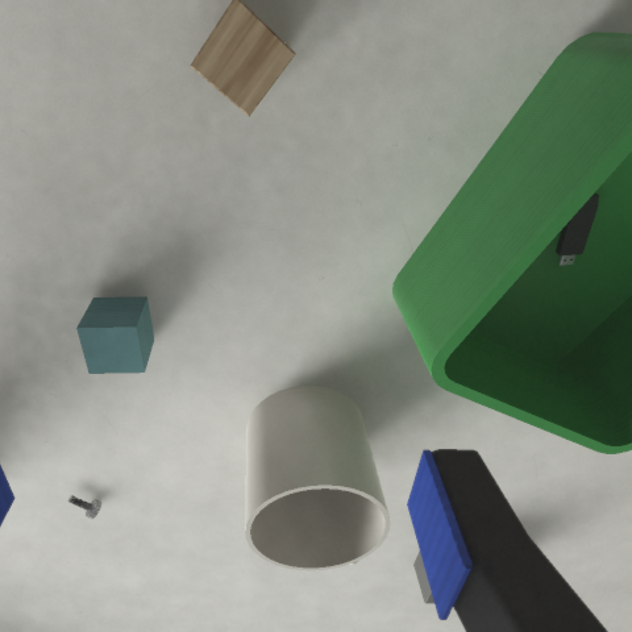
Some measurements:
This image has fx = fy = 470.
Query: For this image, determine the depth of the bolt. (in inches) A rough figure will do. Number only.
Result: 15
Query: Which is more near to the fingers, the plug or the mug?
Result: mug
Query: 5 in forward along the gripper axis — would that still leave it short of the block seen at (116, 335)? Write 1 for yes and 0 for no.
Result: 1
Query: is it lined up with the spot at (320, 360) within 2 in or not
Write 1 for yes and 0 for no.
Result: 0
